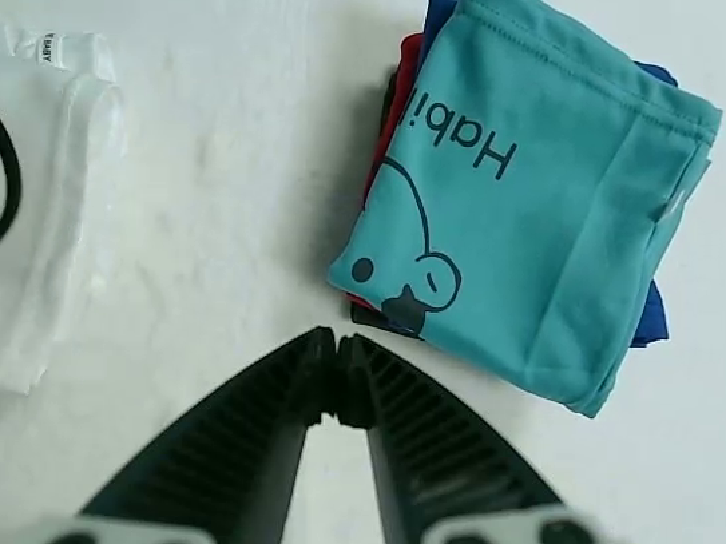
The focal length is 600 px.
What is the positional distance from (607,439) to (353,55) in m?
0.269

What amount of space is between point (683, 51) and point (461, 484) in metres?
0.427

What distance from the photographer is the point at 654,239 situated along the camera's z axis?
288 mm

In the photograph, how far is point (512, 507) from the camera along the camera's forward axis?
0.084 meters

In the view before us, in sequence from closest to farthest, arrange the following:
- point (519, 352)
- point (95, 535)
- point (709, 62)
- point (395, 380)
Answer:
point (95, 535) → point (395, 380) → point (519, 352) → point (709, 62)

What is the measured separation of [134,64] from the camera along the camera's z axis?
0.323 meters

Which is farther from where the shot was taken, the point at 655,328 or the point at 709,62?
the point at 709,62

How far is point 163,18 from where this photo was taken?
331mm

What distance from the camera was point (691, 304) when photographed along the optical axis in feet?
1.248

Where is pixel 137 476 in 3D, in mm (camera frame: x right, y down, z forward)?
(-33, 30, 90)

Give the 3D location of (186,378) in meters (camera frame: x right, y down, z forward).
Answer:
(-0.087, 0.053, 0.301)

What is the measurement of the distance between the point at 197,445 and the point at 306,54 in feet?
0.958

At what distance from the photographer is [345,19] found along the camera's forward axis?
0.357 m

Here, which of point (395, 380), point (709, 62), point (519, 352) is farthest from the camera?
point (709, 62)

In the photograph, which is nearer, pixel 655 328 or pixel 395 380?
pixel 395 380

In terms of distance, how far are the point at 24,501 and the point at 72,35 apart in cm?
22.9

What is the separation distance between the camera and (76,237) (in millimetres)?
301

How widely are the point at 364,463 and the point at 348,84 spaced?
21.1 centimetres

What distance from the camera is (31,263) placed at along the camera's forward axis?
294 millimetres

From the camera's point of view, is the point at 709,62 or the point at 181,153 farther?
the point at 709,62

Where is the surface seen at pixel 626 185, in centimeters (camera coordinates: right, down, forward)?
(12.8, -4.2, 29.2)

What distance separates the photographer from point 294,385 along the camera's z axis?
11.7 cm

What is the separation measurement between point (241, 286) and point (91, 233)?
3.03 inches
